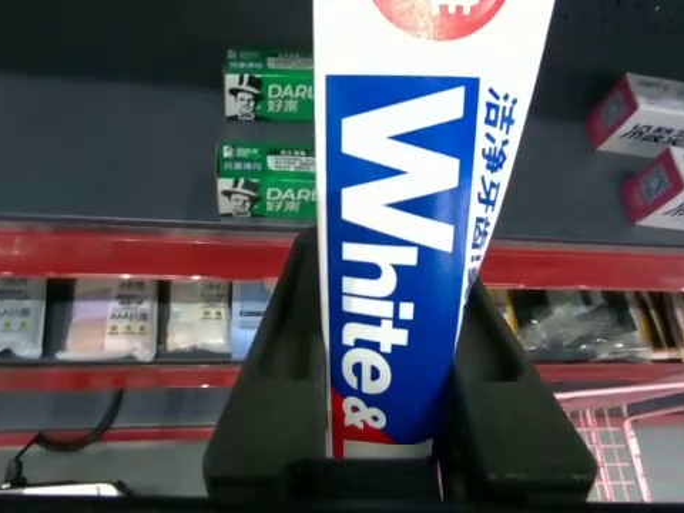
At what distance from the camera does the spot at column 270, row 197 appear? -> Approximately 32.6 cm
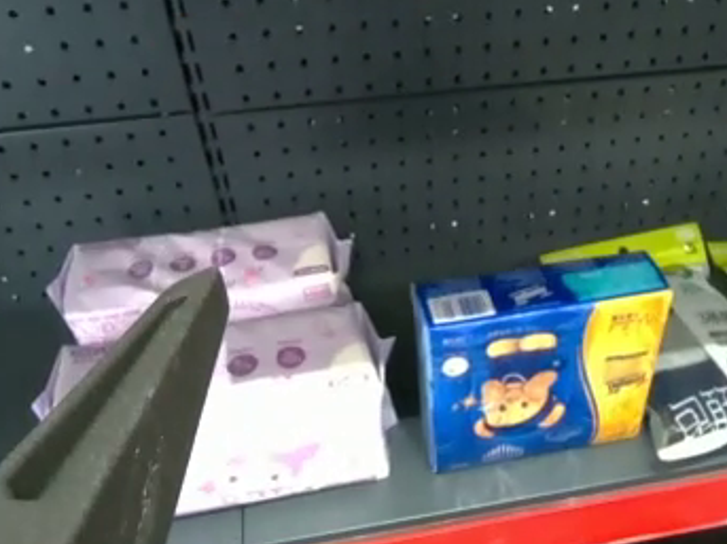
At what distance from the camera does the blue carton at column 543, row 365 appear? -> Approximately 43.8 cm
